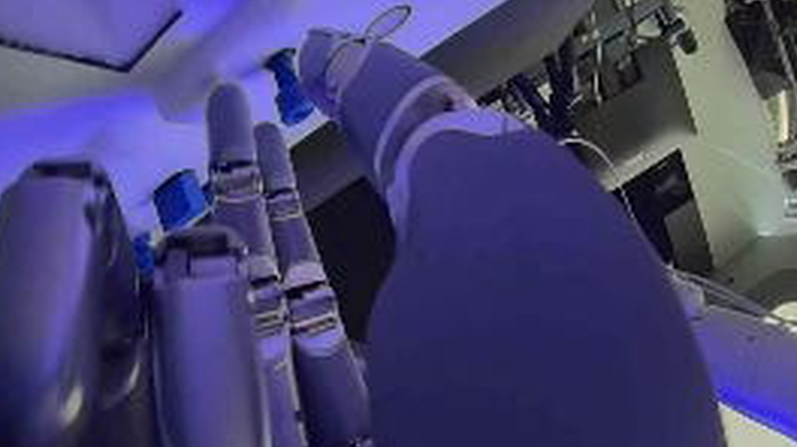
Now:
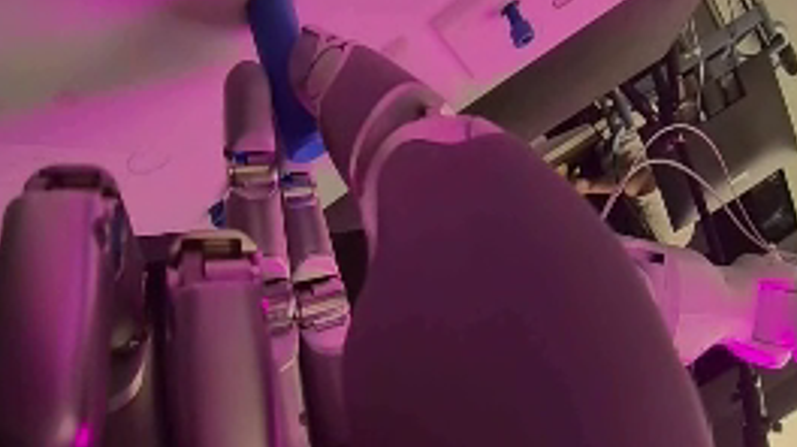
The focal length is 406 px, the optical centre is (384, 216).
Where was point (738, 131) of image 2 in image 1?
[634, 115]
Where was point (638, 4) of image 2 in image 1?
[519, 6]
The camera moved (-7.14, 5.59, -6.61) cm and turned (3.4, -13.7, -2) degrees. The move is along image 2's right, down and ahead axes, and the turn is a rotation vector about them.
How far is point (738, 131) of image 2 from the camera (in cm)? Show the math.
Match in image 1: (634, 115)
Lens distortion: too large to triangulate
Depth by eye ≈ 114.5 cm
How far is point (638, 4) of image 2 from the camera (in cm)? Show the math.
Match in image 1: (519, 6)
Lens distortion: too large to triangulate
Depth by eye ≈ 33.4 cm
